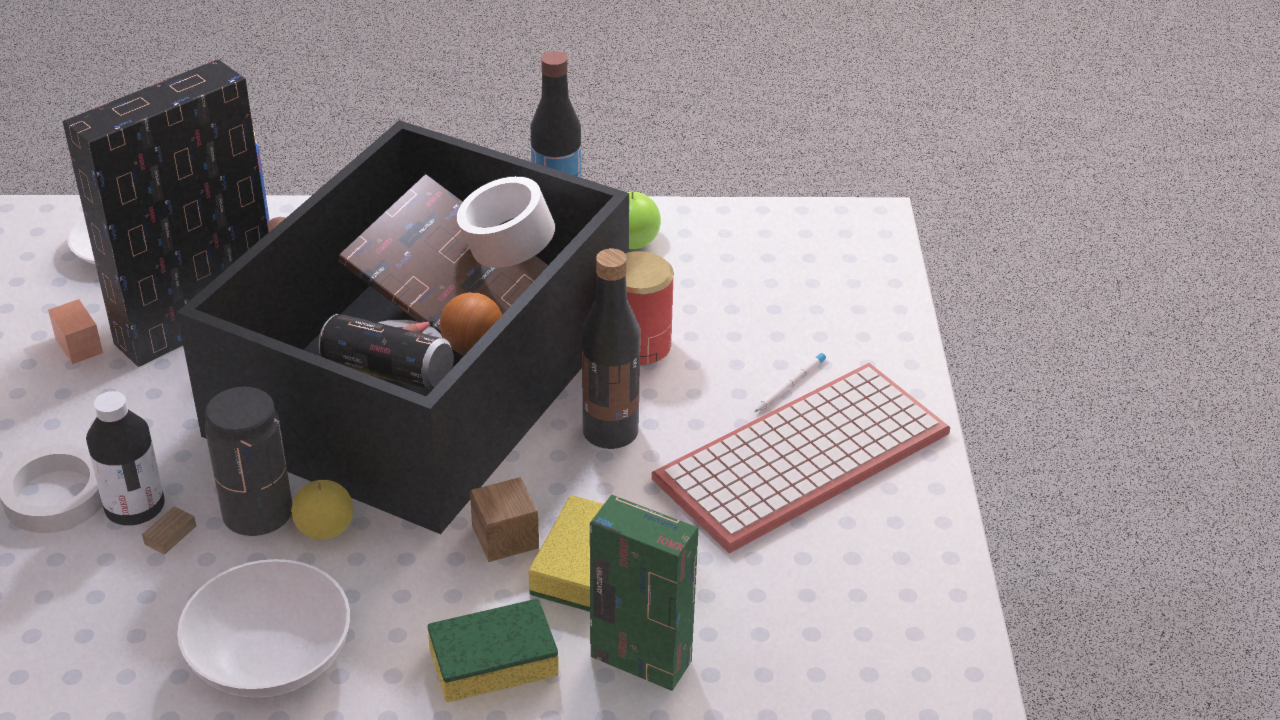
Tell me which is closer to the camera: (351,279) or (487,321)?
(487,321)

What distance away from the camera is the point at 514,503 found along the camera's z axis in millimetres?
1752

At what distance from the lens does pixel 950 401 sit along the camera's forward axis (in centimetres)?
195.5

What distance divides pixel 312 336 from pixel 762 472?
1.776ft

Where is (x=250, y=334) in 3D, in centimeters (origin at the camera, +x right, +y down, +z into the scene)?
(-38.4, -2.5, 175.9)

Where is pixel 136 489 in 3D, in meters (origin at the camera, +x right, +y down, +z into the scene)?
(-0.498, 0.128, 1.767)

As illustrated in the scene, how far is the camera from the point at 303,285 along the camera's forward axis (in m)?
1.958

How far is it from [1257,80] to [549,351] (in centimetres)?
247.8

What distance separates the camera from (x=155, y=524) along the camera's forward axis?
1.776 metres

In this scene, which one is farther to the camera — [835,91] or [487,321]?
[835,91]

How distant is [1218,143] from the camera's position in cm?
364.6

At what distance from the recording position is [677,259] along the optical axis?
214.2 centimetres

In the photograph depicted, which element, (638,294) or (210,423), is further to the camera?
(638,294)

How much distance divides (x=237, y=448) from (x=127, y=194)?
1.084 feet

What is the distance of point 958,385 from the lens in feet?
10.054

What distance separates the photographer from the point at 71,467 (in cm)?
184.9

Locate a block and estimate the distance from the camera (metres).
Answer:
(504, 519), 1.735 metres

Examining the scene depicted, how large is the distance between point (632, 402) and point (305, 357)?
0.344 metres
